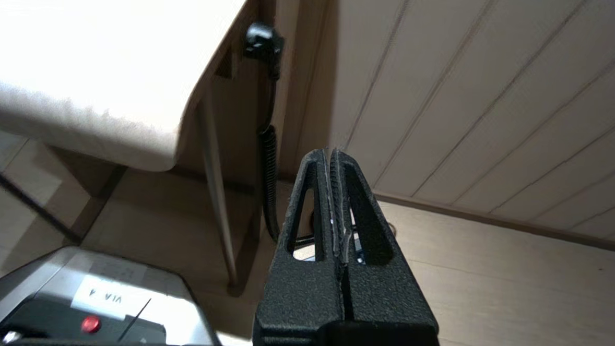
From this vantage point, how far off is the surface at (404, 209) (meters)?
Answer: 1.082 meters
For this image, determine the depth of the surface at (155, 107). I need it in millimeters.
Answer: 229 millimeters
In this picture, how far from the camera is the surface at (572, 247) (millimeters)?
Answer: 1089 millimeters
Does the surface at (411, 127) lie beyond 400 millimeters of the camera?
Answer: yes
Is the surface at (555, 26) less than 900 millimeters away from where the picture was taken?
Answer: yes
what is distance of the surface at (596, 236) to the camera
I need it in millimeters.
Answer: 1057 millimeters
